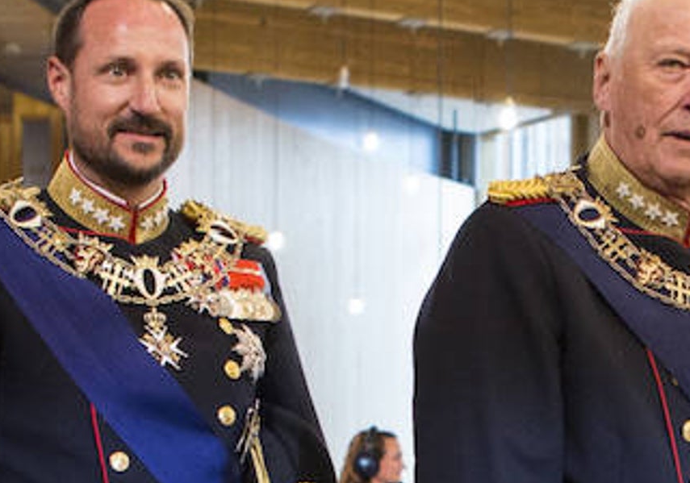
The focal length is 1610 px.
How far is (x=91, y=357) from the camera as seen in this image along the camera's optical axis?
2.18 m

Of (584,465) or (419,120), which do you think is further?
(419,120)

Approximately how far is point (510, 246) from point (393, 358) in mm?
5389

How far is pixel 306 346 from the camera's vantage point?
26.1ft

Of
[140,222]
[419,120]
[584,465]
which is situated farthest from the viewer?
[419,120]

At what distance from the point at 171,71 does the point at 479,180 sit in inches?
180

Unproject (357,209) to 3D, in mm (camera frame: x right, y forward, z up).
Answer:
(61, 8175, 164)

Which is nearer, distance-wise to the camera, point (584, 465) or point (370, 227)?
point (584, 465)

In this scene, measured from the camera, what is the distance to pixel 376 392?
751 centimetres

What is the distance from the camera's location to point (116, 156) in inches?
89.8

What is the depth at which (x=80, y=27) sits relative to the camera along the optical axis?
2.31 metres

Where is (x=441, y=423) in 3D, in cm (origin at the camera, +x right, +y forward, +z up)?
(12, 200, -23)

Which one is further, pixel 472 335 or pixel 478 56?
pixel 478 56

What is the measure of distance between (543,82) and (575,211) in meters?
4.85

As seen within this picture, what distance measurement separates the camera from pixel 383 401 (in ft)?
24.2

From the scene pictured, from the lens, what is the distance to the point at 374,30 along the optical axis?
8438 mm

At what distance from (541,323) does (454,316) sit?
0.11 meters

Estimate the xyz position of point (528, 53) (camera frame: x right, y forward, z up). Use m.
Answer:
(0.83, 7.27, 0.85)

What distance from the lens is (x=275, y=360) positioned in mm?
2394

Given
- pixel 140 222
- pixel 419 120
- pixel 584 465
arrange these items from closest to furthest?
pixel 584 465, pixel 140 222, pixel 419 120

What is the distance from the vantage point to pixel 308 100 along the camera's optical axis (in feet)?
27.5

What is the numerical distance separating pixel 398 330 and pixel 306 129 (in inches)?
53.1

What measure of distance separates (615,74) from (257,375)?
0.66 metres
